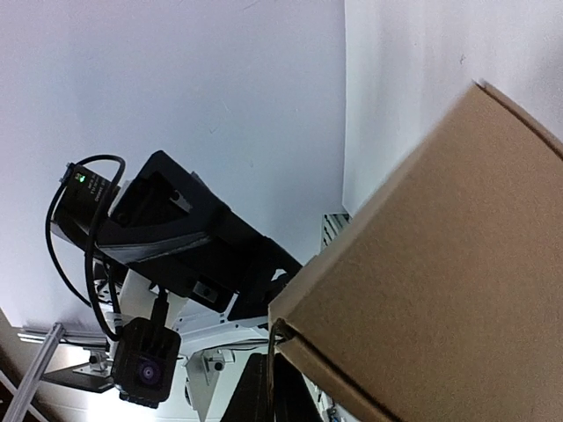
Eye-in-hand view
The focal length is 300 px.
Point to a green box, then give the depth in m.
I can't spot any green box.

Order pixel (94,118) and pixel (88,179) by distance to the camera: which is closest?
Pixel (88,179) sits closer.

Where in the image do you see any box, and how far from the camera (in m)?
(440,264), 0.069m

